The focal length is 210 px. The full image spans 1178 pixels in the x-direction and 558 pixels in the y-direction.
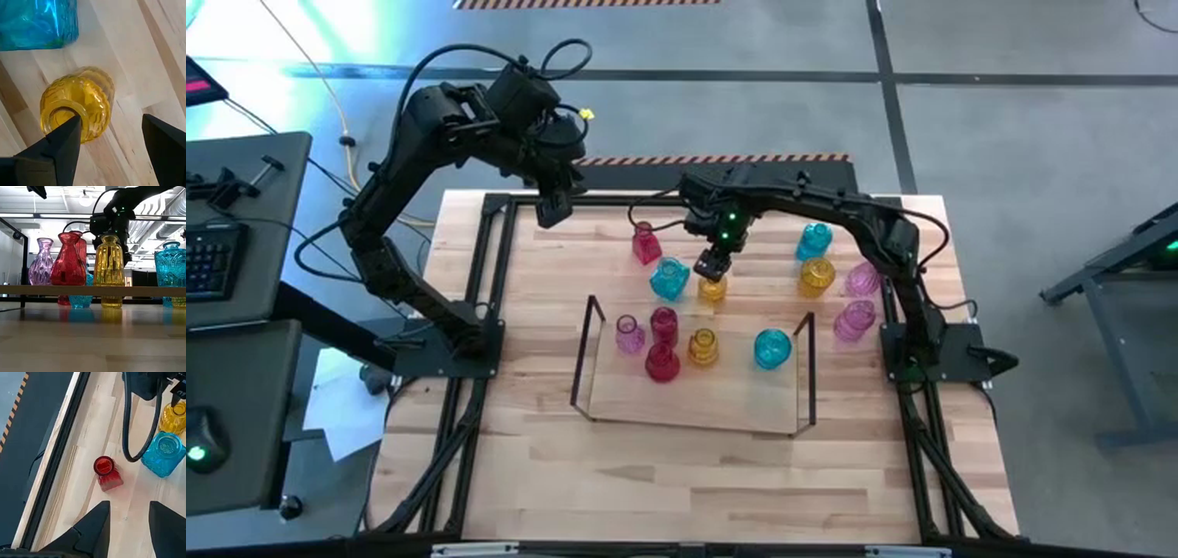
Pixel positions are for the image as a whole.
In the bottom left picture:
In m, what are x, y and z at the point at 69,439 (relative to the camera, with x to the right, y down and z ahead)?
(-0.056, -0.061, 0.520)

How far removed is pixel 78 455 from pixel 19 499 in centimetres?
101.5

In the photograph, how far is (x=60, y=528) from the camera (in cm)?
46.8

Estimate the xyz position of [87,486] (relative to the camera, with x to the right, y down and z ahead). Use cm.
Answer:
(-1.0, 5.0, 48.1)

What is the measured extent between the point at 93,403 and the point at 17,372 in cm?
139.6

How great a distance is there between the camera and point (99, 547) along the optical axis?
66 mm

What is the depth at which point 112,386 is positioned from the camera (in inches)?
21.22

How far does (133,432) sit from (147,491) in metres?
0.143

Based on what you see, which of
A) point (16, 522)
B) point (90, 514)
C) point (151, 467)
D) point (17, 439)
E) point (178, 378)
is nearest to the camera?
point (90, 514)

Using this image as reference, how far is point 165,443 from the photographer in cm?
35.3

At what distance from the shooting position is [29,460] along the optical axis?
4.753ft

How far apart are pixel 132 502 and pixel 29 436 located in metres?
1.195

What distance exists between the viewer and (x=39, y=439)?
58.06 inches

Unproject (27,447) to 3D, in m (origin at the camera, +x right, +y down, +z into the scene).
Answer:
(-0.438, -0.119, 1.479)

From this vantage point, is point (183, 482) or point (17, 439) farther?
point (17, 439)

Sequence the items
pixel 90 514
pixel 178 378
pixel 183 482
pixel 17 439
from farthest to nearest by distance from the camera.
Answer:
pixel 17 439 > pixel 183 482 > pixel 178 378 > pixel 90 514

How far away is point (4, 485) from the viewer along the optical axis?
144.0 centimetres

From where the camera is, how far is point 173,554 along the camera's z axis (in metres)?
0.071

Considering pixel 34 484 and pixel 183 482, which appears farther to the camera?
pixel 34 484

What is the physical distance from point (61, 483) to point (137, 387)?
0.949 feet

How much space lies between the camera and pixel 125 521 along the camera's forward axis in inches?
17.57

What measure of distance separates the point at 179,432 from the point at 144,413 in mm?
95

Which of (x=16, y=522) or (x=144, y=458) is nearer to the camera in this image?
(x=144, y=458)
